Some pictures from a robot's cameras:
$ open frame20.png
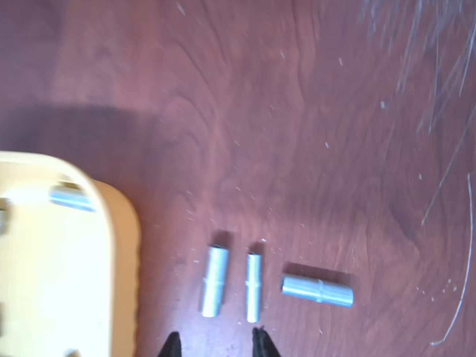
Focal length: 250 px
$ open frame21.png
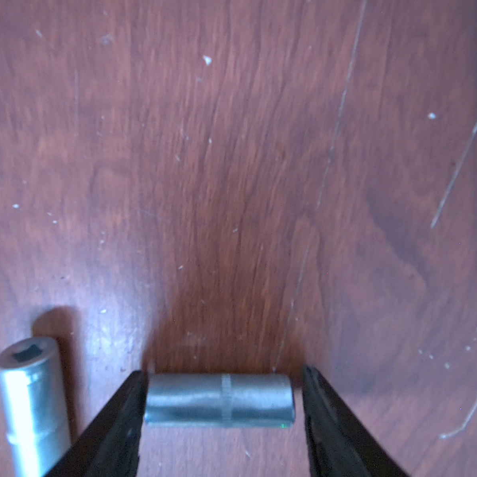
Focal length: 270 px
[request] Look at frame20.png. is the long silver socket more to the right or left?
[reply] Right
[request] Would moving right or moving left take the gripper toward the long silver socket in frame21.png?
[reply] Left
